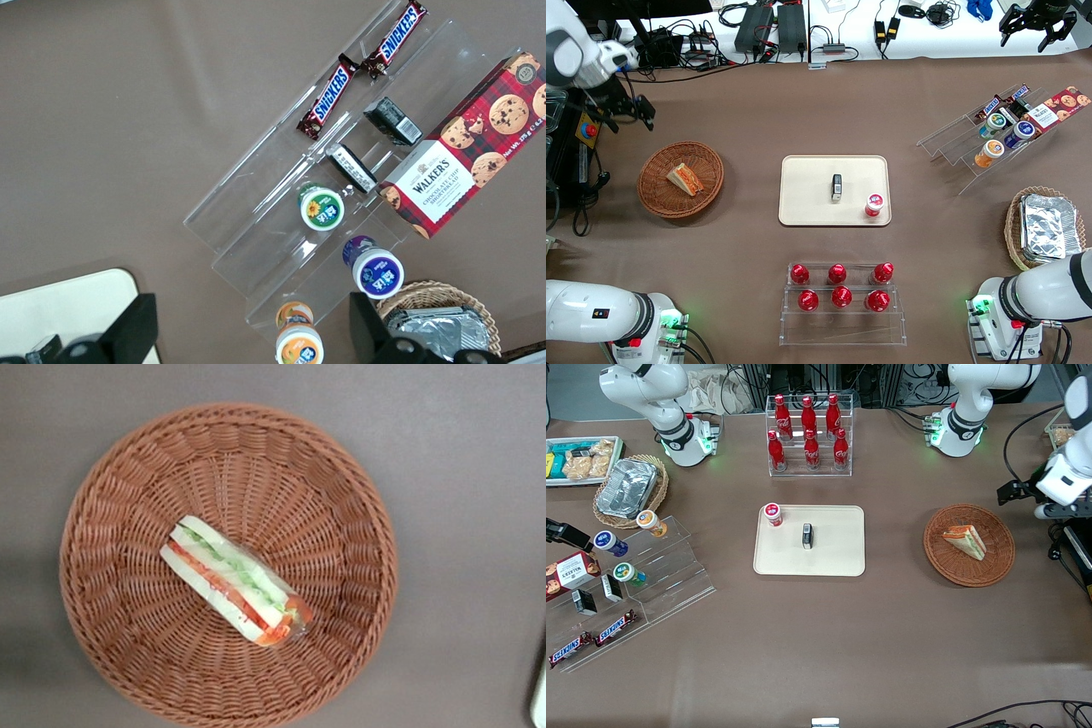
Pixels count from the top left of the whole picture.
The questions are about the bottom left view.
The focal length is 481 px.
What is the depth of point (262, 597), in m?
0.36
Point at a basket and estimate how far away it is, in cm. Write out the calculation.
Position in the image: (124, 633)
Edges: (60, 567), (396, 567)
Size in pixels = 396 - 60 = 336 px
Actual size ≈ 29.1 cm
Depth = focal length · actual size / size in pixels = 481 · 29.1 / 336 = 41.7 cm
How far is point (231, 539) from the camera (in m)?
0.45
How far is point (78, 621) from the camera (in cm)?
42.2
